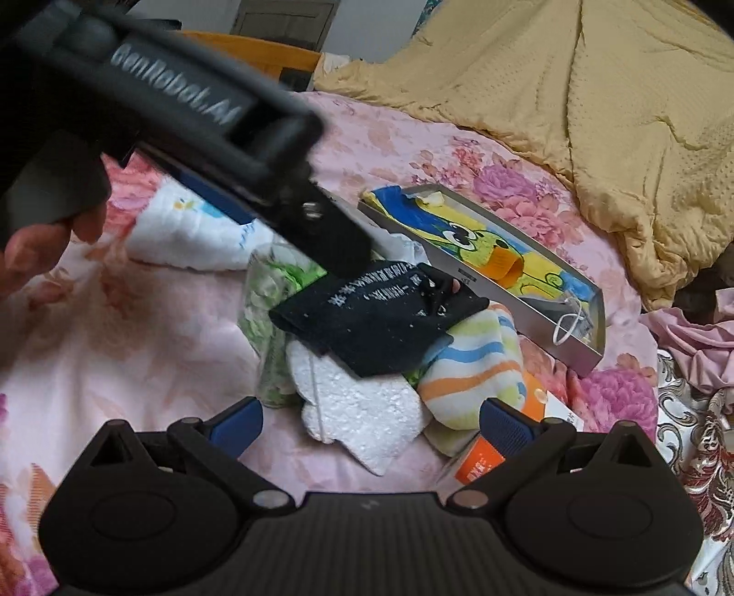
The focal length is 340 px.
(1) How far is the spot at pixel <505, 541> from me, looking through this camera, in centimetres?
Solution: 4.4 cm, roughly.
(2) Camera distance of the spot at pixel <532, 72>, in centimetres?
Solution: 67.1 cm from the camera.
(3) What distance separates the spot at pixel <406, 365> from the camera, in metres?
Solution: Estimated at 0.182 m.
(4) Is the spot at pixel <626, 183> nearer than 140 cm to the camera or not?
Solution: Yes
